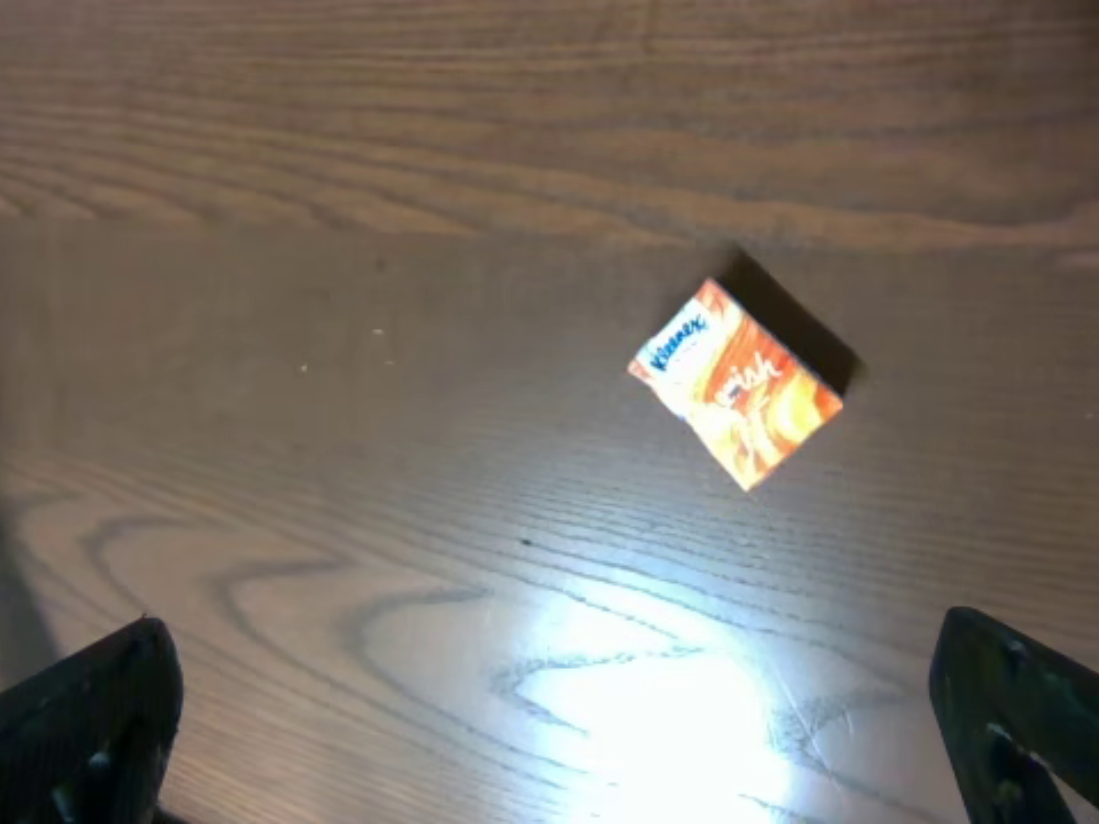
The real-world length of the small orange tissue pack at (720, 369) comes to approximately 2.7 in.
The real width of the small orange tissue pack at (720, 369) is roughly 1.9 in.
